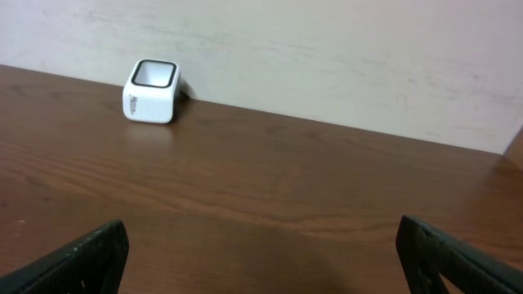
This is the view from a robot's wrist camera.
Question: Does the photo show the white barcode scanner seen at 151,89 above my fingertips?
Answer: Yes.

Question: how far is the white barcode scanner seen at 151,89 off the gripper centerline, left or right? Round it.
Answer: Around 19cm left.

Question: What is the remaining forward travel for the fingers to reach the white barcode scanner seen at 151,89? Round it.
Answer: Looks like 38cm.

